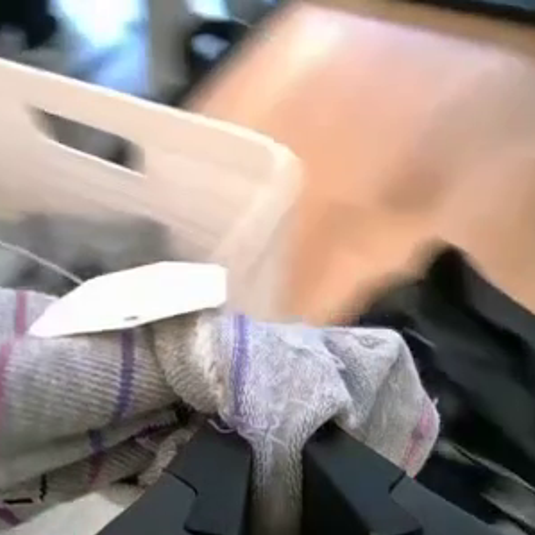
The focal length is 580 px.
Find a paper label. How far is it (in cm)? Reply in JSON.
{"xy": [129, 297], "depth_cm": 10.4}
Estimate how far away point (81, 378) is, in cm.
9.9
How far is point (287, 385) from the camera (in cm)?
9.2
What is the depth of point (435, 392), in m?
0.313
